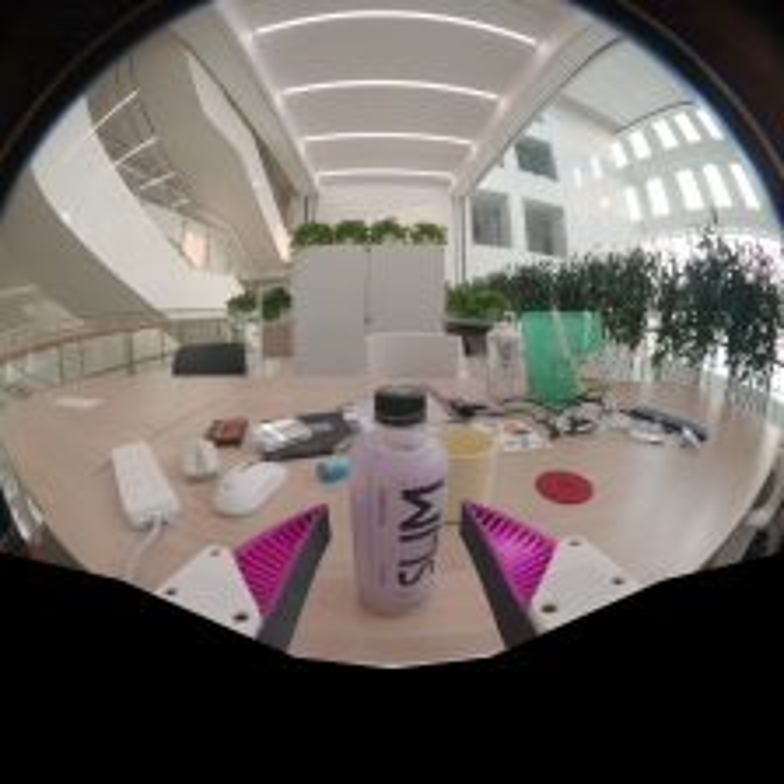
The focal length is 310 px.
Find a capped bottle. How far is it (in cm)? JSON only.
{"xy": [407, 509], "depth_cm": 16.5}
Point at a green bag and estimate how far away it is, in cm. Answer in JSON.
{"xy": [561, 351], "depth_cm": 75.9}
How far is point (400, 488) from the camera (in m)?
0.162
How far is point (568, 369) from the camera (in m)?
0.760
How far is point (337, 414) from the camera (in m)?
0.672
